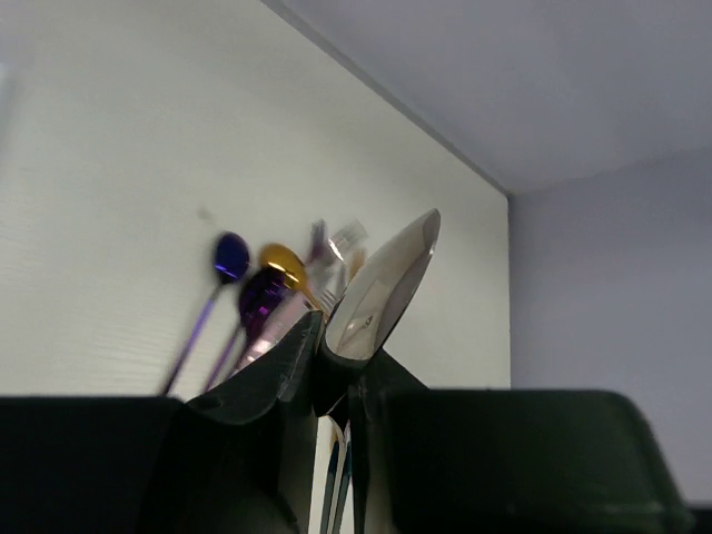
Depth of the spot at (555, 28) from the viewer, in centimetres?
It's 50.6 cm away.
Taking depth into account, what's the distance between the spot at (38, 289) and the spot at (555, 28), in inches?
Roughly 23.0 in.
